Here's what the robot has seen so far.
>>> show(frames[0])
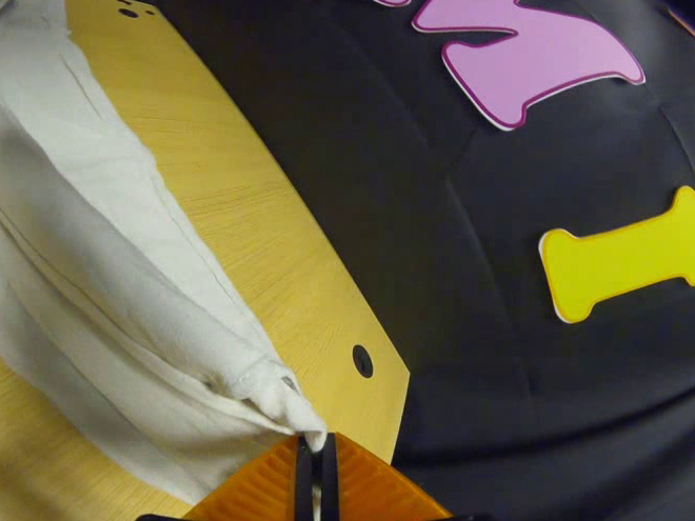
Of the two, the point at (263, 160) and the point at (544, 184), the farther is the point at (263, 160).
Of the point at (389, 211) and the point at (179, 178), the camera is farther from the point at (389, 211).
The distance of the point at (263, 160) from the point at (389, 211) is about 0.23 m.
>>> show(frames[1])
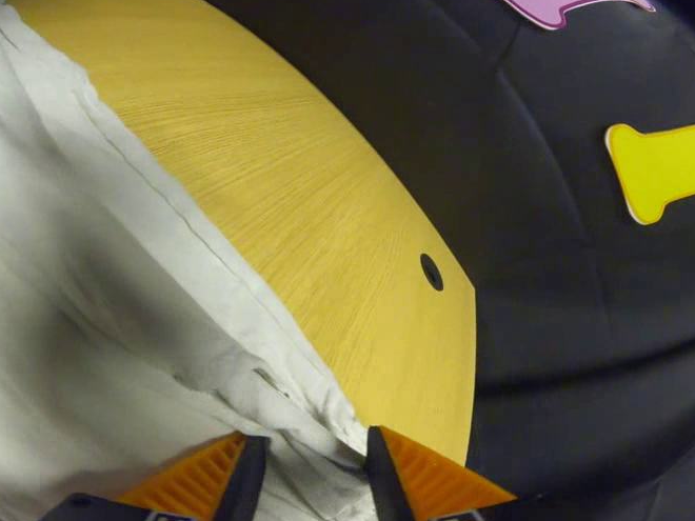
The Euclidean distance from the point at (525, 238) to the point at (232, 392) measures 0.50 m.
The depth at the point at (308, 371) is 0.17 m.
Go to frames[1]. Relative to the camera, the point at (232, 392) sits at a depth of 0.13 m.
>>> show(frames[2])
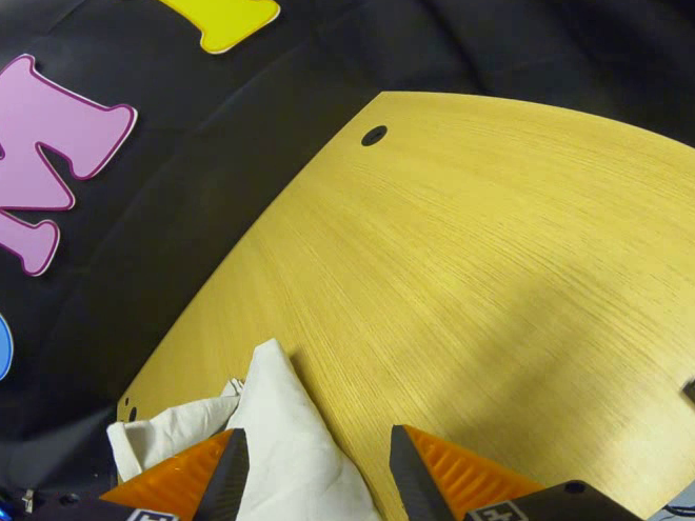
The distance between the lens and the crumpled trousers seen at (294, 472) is 0.23 m.
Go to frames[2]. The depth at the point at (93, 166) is 0.44 m.
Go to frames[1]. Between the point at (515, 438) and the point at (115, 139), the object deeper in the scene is the point at (515, 438).
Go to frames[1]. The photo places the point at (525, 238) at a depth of 0.48 m.
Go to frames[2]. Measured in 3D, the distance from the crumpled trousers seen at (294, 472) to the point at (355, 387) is 0.11 m.
